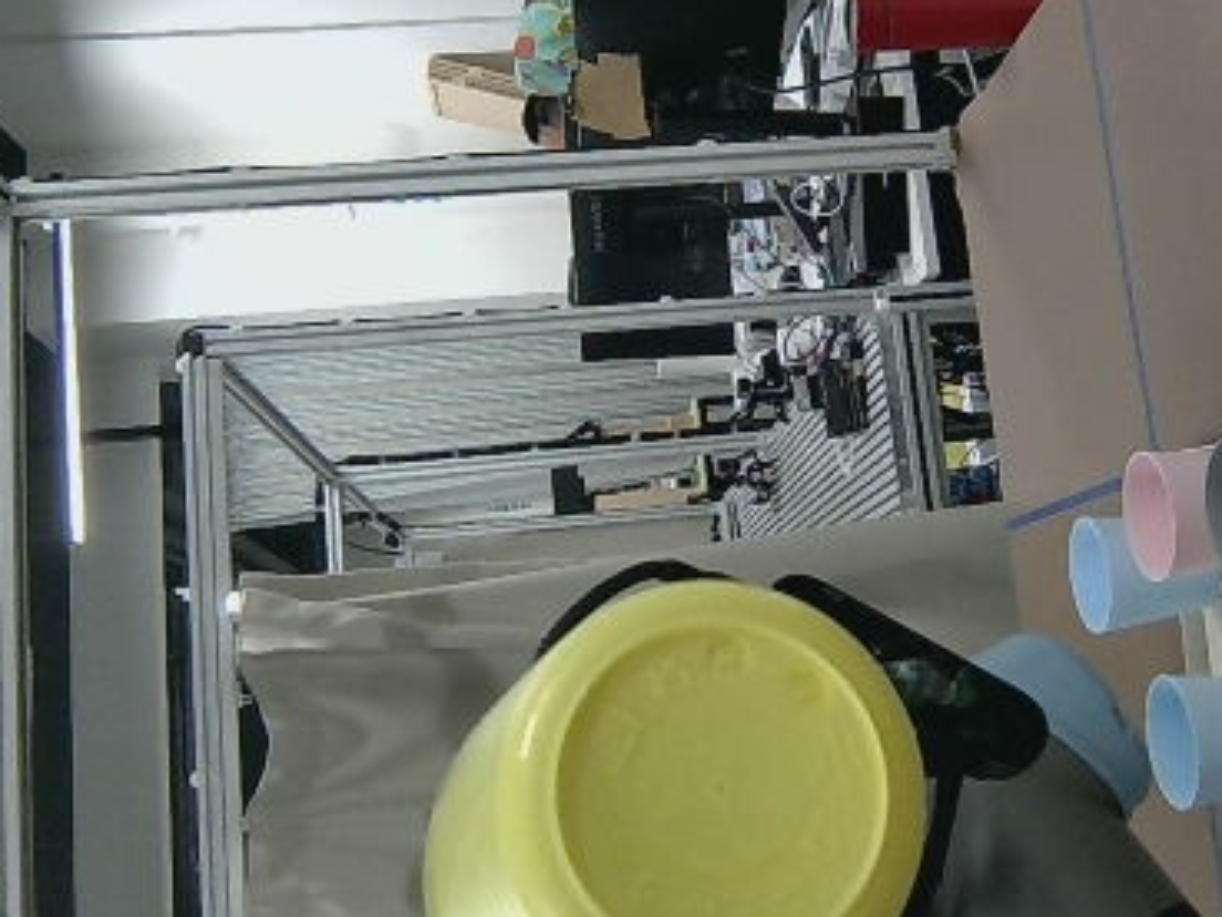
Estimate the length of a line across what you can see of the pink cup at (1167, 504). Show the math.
True size ≈ 7.0 cm
Opposite edges: (1165, 452), (1172, 575)
Apparent size = √((1172 − 1165)² + (575 − 452)²) = 123 px
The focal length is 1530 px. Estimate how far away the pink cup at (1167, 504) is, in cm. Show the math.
Depth = focal length × true size / apparent size = 1530 × 7.0 / 123 = 87.1 cm
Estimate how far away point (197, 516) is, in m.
2.065
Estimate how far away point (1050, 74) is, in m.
1.258
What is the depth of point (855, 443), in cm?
236.2
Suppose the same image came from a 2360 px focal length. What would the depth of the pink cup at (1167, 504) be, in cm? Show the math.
Depth = focal length × true size / apparent size = 2360 × 7.0 / 123 = 134.3 cm
